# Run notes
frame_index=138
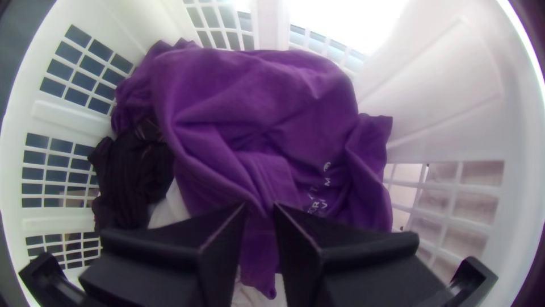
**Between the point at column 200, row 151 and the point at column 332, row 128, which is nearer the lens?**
In the depth comparison of the point at column 332, row 128 and the point at column 200, row 151, the closer one is the point at column 200, row 151.

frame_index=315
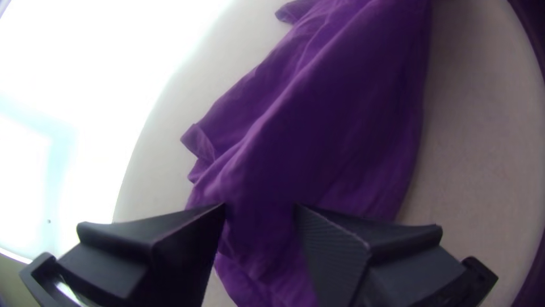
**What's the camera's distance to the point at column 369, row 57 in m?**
From the viewpoint of this photo, the point at column 369, row 57 is 0.096 meters away.

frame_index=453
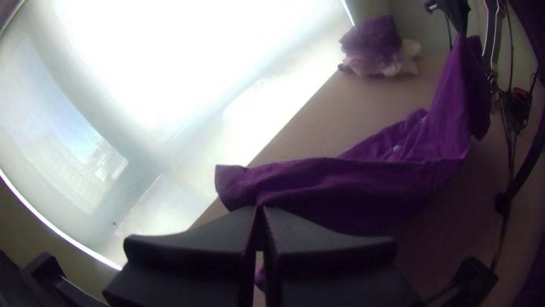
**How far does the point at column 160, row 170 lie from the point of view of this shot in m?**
The point at column 160, row 170 lies at roughly 0.657 meters from the camera.

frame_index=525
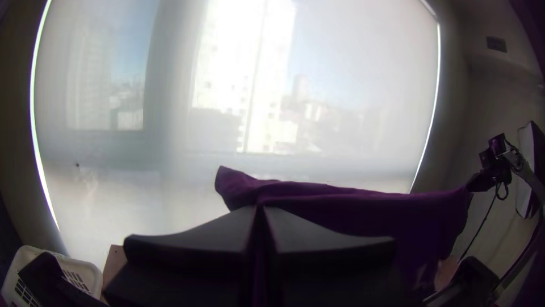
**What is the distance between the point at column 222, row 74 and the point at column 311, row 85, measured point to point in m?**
The point at column 222, row 74 and the point at column 311, row 85 are 0.272 meters apart.

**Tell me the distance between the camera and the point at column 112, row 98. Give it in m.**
From the look of it, the point at column 112, row 98 is 0.417 meters from the camera.

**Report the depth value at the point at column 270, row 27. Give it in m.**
The point at column 270, row 27 lies at roughly 0.475 meters from the camera.

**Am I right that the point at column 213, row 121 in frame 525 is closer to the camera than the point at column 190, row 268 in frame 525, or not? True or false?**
False

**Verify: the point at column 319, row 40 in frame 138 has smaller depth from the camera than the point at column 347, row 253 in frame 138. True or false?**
False

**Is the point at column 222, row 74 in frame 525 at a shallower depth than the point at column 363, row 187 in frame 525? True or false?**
True

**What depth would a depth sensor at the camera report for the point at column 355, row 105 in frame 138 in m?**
The point at column 355, row 105 in frame 138 sits 0.154 meters from the camera.

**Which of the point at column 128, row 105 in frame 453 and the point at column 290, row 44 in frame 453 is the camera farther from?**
Of the pair the point at column 128, row 105 in frame 453 and the point at column 290, row 44 in frame 453, the one farther out is the point at column 290, row 44 in frame 453.

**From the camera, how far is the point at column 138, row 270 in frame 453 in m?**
The point at column 138, row 270 in frame 453 lies at roughly 0.036 meters from the camera.

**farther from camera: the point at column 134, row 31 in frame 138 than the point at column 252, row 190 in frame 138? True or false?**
True

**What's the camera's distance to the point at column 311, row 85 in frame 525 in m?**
The point at column 311, row 85 in frame 525 appears at a camera distance of 0.568 meters.

